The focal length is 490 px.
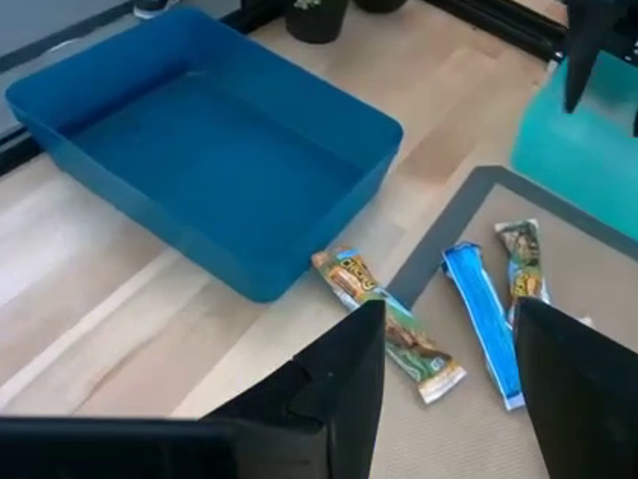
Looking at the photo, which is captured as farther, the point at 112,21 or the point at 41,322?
the point at 112,21

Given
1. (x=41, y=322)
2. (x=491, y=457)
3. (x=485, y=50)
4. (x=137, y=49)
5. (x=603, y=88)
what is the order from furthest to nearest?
1. (x=485, y=50)
2. (x=603, y=88)
3. (x=137, y=49)
4. (x=41, y=322)
5. (x=491, y=457)

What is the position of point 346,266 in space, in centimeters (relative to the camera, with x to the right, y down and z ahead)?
(2.2, 2.0, 37.4)

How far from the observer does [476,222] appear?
0.442 metres

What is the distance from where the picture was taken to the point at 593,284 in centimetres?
41.1

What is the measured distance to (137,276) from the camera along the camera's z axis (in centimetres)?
38.6

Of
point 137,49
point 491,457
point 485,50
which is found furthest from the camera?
point 485,50

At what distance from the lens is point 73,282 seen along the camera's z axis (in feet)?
1.248

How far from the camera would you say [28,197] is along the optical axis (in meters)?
0.419

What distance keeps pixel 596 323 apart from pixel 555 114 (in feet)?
0.886

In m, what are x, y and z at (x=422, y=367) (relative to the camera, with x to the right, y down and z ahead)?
(0.073, 0.090, 0.340)

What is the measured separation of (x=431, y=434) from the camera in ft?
1.080

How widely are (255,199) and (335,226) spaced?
0.277 ft

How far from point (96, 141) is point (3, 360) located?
197mm

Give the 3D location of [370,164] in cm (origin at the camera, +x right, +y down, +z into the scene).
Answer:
(4.9, -7.0, 45.4)

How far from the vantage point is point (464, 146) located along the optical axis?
501 millimetres

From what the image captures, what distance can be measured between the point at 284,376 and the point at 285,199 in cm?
37.4

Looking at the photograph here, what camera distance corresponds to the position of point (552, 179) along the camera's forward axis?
0.467m

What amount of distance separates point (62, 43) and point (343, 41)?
1697 millimetres

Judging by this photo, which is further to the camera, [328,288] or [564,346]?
[328,288]

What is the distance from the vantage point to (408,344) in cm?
34.7

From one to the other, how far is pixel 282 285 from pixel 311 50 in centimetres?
32.6

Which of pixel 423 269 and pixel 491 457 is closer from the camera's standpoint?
pixel 491 457
